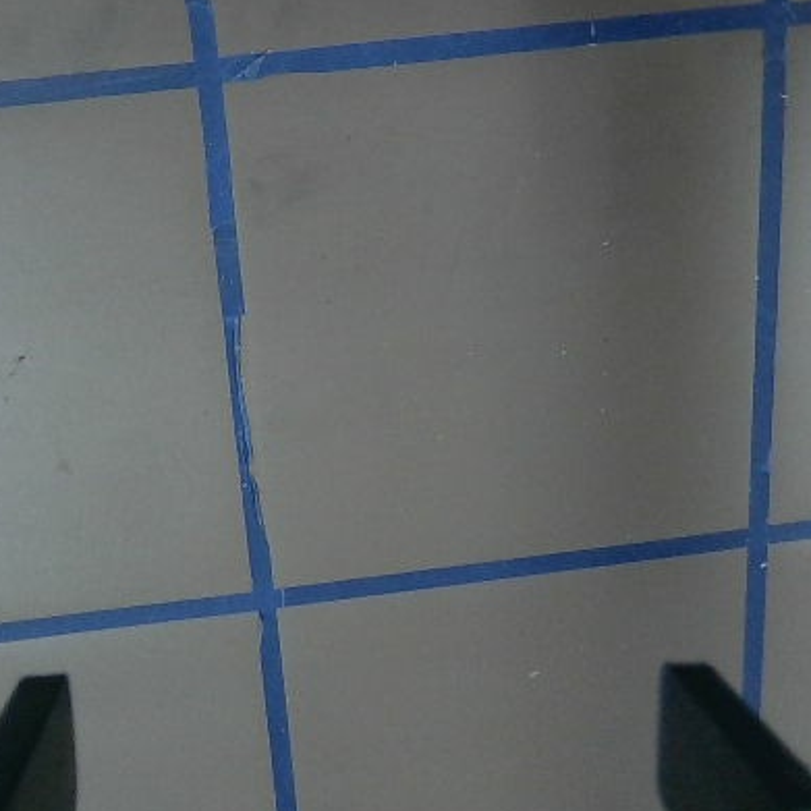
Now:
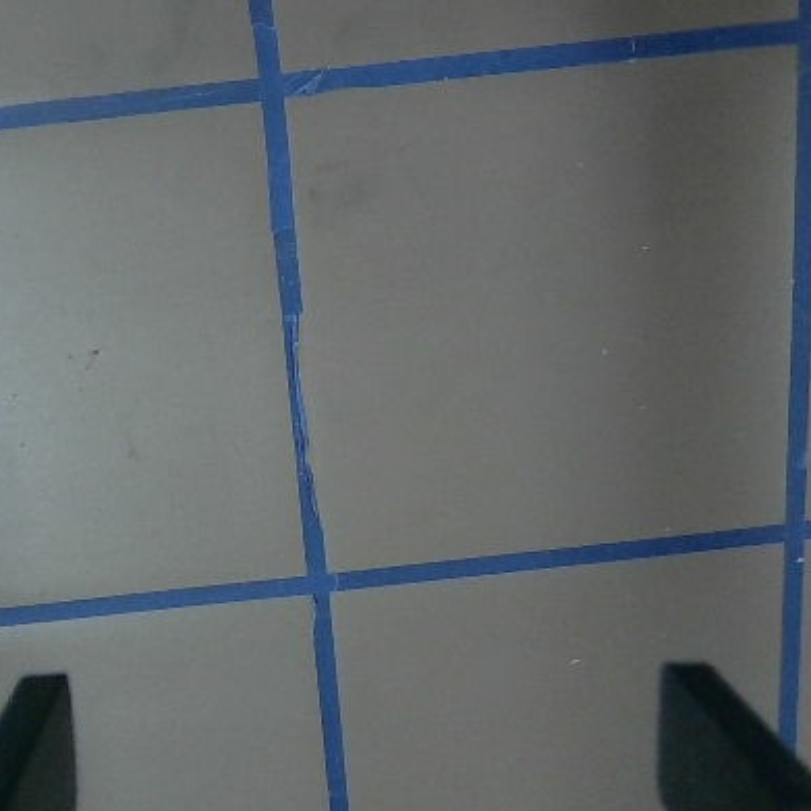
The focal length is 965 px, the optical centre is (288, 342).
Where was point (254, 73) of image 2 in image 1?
[189, 56]
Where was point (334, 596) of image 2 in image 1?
[282, 612]
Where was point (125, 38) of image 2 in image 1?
[47, 17]
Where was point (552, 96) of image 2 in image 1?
[508, 83]
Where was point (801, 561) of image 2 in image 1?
[765, 566]
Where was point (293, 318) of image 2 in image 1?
[234, 320]
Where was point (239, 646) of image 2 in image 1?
[181, 667]
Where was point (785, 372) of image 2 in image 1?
[748, 372]
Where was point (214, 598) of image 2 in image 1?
[154, 618]
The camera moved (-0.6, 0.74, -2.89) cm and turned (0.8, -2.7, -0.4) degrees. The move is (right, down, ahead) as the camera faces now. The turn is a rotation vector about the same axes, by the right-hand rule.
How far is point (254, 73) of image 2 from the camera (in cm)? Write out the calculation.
Match in image 1: (189, 56)
Lens distortion: small
Corrected for the turn = (189, 56) rotated by (-0.8, 2.7, 0.4) degrees = (237, 71)
Disparity in x = 237 - 254 = -17 px
Pixels from centre = 237 - 288 = -51 px
Depth = (focal length · move right - pixels from centre · move ahead) / disparity = (965 · (-0.6) - (-51) · (-2.89)) / (-17) = (-579 - 147.39) / (-17) = -726.39 / (-17) = 42.7 cm
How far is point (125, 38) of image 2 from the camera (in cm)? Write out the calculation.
Match in image 1: (47, 17)
Lens distortion: small
Corrected for the turn = (47, 17) rotated by (-0.8, 2.7, 0.4) degrees = (98, 34)
Disparity in x = 98 - 125 = -27 px
Pixels from centre = 98 - 288 = -190 px
Depth = (focal length · move right - pixels from centre · move ahead) / disparity = (965 · (-0.6) - (-190) · (-2.89)) / (-27) = (-579 - 549.1) / (-27) = -1128.1 / (-27) = 41.8 cm
